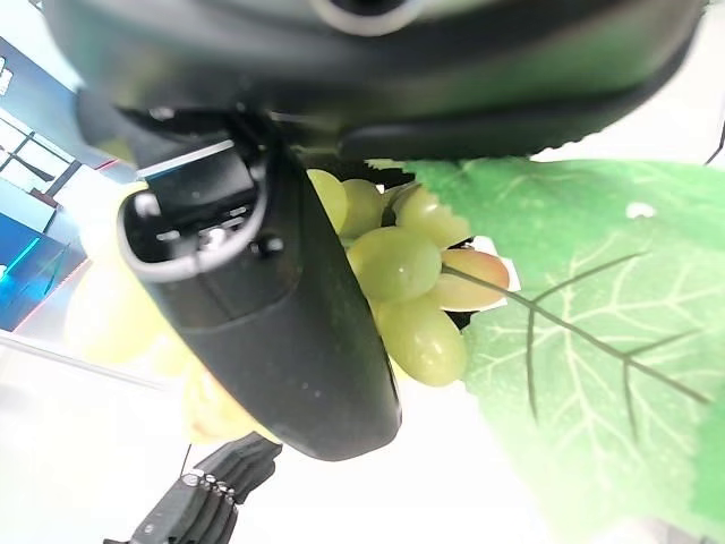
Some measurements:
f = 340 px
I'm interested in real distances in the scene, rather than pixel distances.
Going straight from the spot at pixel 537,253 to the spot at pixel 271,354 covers 2.9 inches.
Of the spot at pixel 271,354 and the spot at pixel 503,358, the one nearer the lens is the spot at pixel 271,354.
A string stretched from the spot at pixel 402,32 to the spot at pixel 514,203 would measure 2.3 inches.
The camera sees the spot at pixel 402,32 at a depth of 1.6 inches.
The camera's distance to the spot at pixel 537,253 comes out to 3.6 inches.
